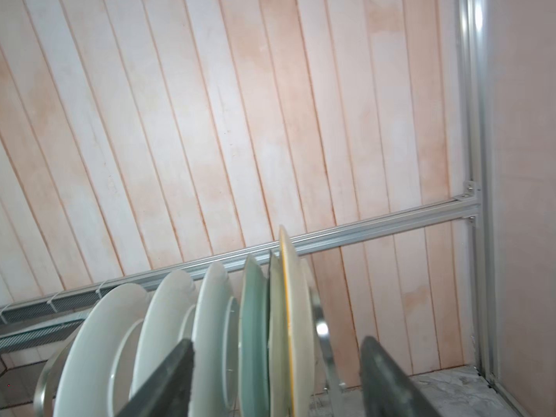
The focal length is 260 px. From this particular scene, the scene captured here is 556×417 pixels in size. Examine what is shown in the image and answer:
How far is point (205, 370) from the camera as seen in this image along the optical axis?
21.9 centimetres

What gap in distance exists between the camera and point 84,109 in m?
0.515

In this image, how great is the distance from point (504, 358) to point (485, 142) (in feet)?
1.442

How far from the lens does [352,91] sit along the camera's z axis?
509 millimetres

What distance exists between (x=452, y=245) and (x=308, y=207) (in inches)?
12.92

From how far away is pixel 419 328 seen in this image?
2.010 ft

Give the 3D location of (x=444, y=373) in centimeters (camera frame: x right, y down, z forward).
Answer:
(39.9, 36.7, 62.4)

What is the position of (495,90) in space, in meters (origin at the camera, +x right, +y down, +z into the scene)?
(0.393, -0.199, 0.466)

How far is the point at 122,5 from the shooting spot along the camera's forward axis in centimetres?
47.0

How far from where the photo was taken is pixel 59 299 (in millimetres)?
561

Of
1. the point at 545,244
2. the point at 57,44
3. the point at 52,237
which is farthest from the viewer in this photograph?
the point at 52,237

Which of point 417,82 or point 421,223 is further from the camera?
point 421,223

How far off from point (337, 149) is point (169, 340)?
0.431m

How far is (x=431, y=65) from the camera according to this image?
0.493 metres

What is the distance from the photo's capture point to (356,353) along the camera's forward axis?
2.032ft

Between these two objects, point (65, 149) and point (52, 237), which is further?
point (52, 237)

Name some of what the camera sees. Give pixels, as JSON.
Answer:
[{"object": "black-starred gold-rimmed plate", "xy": [292, 316]}]

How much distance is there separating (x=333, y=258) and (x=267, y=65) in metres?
0.399
